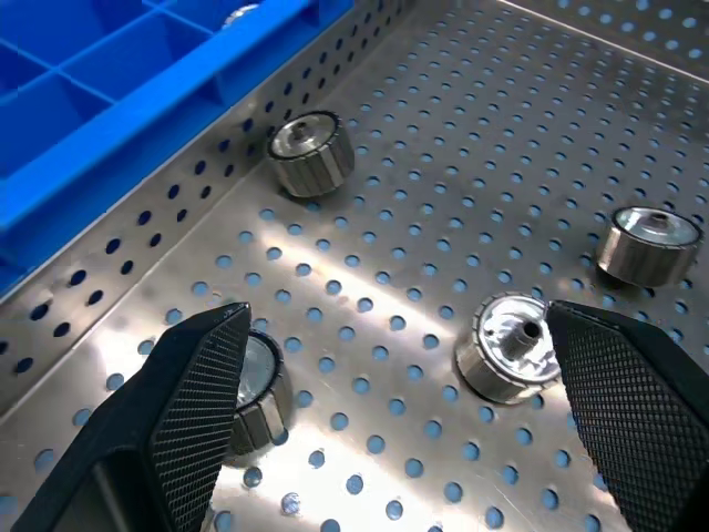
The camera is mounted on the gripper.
nearer the camera, the point at (412, 336) or the point at (452, 197): point at (412, 336)
sensor-to-point at (458, 122) distance (meters): 0.27
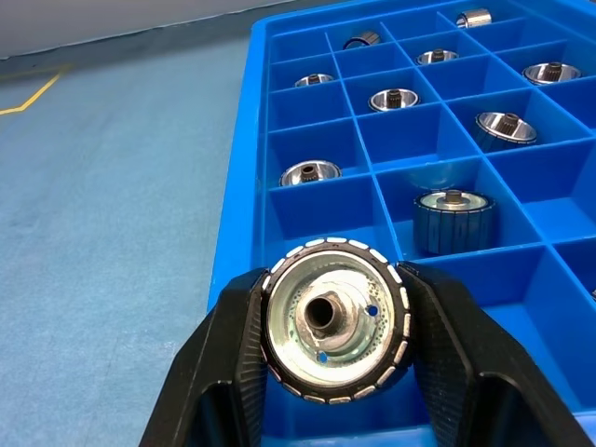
nearer the camera, the point at (466, 41) or the point at (123, 259): point at (123, 259)
sensor-to-point at (291, 16) distance (meters): 0.32
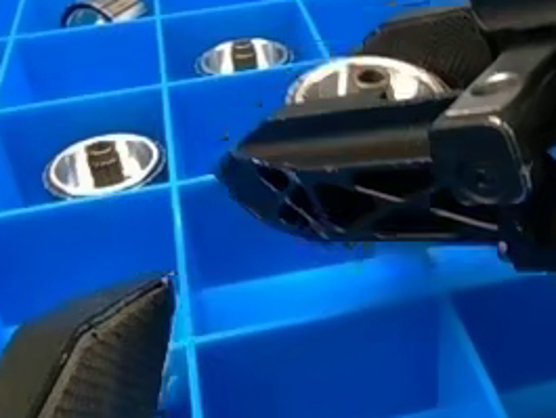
nearer the camera, the point at (91, 74) or the point at (437, 22): point at (437, 22)
sensor-to-point at (227, 198) distance (meters): 0.20
